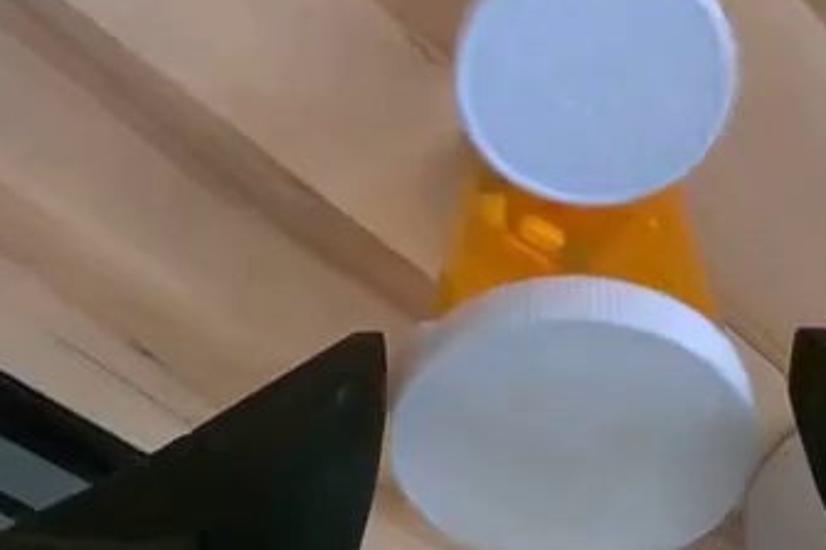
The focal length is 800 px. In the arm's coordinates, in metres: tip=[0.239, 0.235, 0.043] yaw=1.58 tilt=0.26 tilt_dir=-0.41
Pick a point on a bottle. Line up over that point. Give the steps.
Bottle: at (575, 422)
Where the gripper would land: (604, 357)
Offset right in the image ≈ -0.003 m
Offset up in the image ≈ 0.006 m, ignoring height (the point only appears below the landing spot because of the viewpoint)
Image right, in the arm's axes = (cos(yaw), sin(yaw)) = (cos(1.58), sin(1.58)) = (-0.009, 1.000)
Image up, in the arm's axes = (-sin(yaw), cos(yaw)) = (-1.000, -0.009)
Move = offset right * image right + offset up * image up = -0.003 * (-0.009, 1.000) + 0.006 * (-1.000, -0.009) = (-0.006, -0.003) m
New position = tip + move = (0.239, 0.235) + (-0.006, -0.003) = (0.233, 0.232) m
Distance to move = sqrt((-0.006)^2 + (-0.003)^2) = 0.007 m
Lined up already (within 0.02 m)? 0.007 < 0.02, so yes
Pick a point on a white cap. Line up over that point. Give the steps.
White cap: at (597, 55)
Where the gripper would land: (604, 357)
Offset right in the image ≈ -0.004 m
Offset up in the image ≈ 0.049 m
Image right, in the arm's axes = (cos(yaw), sin(yaw)) = (cos(1.58), sin(1.58)) = (-0.009, 1.000)
Image up, in the arm's axes = (-sin(yaw), cos(yaw)) = (-1.000, -0.009)
Move = offset right * image right + offset up * image up = -0.004 * (-0.009, 1.000) + 0.049 * (-1.000, -0.009) = (-0.049, -0.004) m
New position = tip + move = (0.239, 0.235) + (-0.049, -0.004) = (0.190, 0.231) m
Distance to move = sqrt((-0.049)^2 + (-0.004)^2) = 0.049 m
Lined up already (within 0.02 m)? 0.049 >= 0.02, so no
